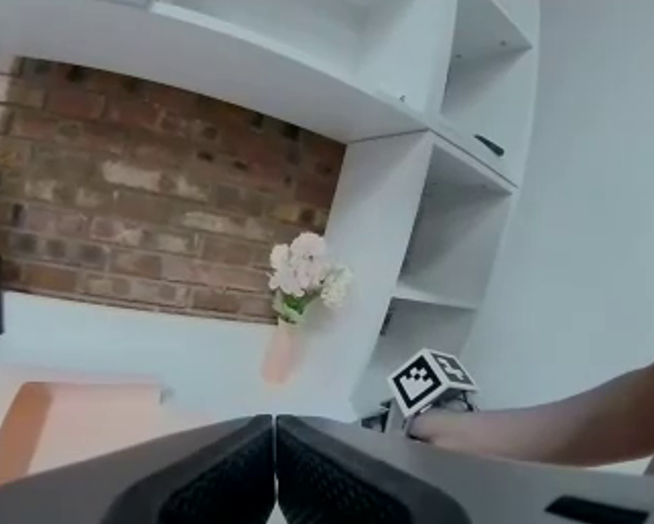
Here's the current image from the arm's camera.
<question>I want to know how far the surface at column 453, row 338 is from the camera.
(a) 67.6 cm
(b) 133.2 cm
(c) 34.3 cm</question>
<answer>(a) 67.6 cm</answer>
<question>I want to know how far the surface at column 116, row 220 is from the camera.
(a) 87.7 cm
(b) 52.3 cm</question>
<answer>(b) 52.3 cm</answer>
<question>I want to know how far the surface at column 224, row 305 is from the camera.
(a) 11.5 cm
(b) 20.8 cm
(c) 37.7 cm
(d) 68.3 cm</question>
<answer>(d) 68.3 cm</answer>
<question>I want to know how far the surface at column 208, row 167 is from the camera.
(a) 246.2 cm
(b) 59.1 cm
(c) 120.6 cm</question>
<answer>(b) 59.1 cm</answer>
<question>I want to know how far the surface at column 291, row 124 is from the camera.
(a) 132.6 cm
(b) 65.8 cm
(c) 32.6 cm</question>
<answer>(b) 65.8 cm</answer>
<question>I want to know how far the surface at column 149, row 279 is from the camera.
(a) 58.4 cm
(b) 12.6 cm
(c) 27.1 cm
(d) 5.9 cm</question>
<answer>(a) 58.4 cm</answer>
